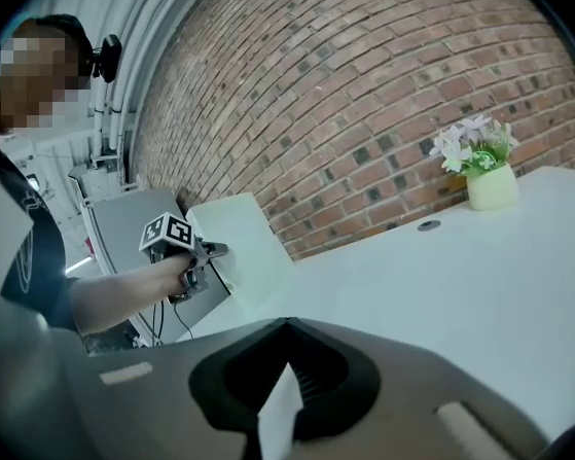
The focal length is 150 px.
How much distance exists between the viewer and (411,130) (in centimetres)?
31.8

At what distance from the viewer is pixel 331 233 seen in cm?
53.8

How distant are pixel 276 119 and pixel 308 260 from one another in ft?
1.706

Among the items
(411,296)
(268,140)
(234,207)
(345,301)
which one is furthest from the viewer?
(268,140)

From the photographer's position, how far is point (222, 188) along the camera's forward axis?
727 mm

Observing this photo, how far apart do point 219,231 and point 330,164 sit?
1.269 ft

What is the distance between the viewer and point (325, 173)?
481mm

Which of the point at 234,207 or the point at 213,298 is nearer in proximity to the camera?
the point at 234,207

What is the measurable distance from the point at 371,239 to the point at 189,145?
1004mm

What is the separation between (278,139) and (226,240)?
387mm

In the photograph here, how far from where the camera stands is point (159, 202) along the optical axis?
2.617 ft

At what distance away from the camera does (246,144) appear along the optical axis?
0.580 meters

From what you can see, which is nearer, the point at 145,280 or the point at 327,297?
the point at 145,280

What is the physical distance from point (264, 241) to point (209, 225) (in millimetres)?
192

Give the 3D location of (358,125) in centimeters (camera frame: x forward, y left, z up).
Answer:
(38.4, -20.2, 30.4)

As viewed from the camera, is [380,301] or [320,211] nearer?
[380,301]

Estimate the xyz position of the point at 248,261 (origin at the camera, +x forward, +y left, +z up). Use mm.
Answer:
(443, 115, -93)

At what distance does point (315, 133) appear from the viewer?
45.0cm

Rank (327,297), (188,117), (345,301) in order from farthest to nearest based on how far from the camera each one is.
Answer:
(188,117)
(327,297)
(345,301)

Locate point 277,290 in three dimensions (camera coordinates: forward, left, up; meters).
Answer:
(0.464, 0.032, -0.190)

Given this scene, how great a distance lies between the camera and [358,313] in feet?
0.704

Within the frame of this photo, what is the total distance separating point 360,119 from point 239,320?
0.665 metres

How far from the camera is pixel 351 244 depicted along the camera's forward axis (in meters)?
0.486
